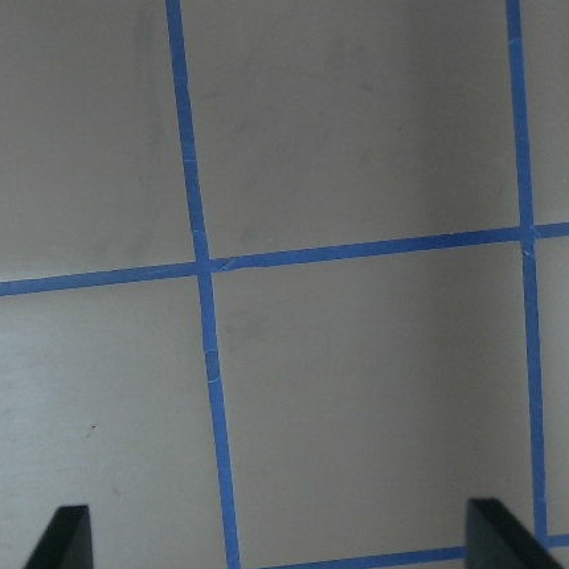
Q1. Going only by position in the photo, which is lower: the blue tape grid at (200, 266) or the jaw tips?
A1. The jaw tips

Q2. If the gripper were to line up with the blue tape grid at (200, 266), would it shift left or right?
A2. Left

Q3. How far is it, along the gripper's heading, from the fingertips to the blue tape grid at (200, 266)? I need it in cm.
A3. 29.5 cm

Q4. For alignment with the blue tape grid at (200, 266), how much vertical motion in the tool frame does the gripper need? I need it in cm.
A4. Up by 4.5 cm

